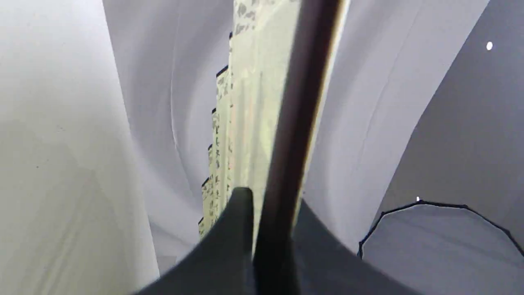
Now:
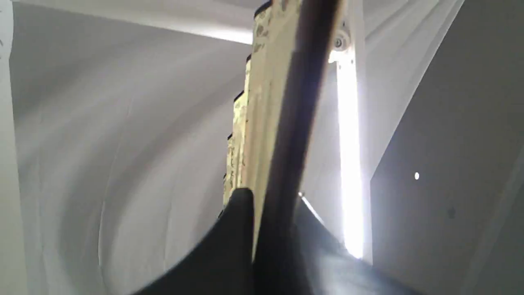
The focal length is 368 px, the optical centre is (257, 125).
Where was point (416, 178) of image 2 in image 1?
[489, 48]
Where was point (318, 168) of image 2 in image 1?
[405, 31]
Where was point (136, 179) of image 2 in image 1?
[201, 58]
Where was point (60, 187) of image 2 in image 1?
[125, 70]
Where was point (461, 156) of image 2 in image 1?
out of view
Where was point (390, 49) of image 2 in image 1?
out of view
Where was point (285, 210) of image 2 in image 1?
on the gripper
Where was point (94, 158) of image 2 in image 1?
[155, 37]
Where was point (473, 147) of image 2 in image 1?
out of view
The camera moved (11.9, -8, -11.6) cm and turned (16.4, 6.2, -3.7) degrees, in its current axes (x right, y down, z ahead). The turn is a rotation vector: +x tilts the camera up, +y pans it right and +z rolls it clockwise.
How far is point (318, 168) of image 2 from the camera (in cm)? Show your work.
Same point in image 1: (405, 31)
Lens distortion: small
Corrected for the turn = (405, 31) rotated by (-16.4, -6.2, 3.7) degrees = (359, 148)
Shift in x = 359 - 318 = 41 px
Pixels from centre = 359 - 257 = 102 px
Depth = (focal length × move right - pixels from centre × move ahead) / shift = (368 × 11.9 - 102 × (-11.6)) / 41 = (4379.2 - (-1183.2)) / 41 = 5562.4 / 41 = 135.7 cm
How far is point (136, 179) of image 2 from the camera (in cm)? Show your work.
Same point in image 1: (201, 58)
Lens distortion: small
Corrected for the turn = (201, 58) rotated by (-16.4, -6.2, 3.7) degrees = (161, 159)
Shift in x = 161 - 136 = 25 px
Pixels from centre = 161 - 257 = -96 px
Depth = (focal length × move right - pixels from centre × move ahead) / shift = (368 × 11.9 - (-96) × (-11.6)) / 25 = (4379.2 - 1113.6) / 25 = 3265.6 / 25 = 130.6 cm
